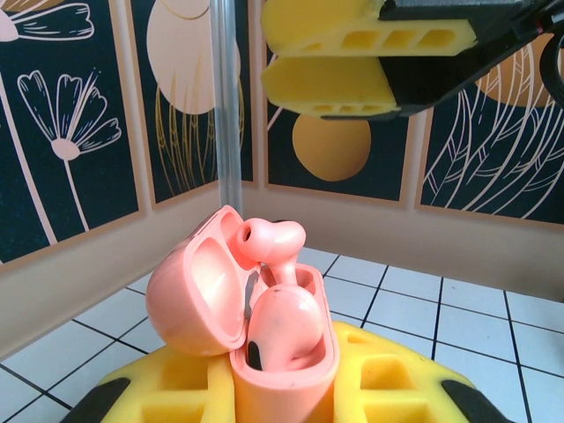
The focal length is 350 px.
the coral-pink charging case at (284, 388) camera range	6.6 cm
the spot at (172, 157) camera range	71.4 cm
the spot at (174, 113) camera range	69.7 cm
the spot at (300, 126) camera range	76.8 cm
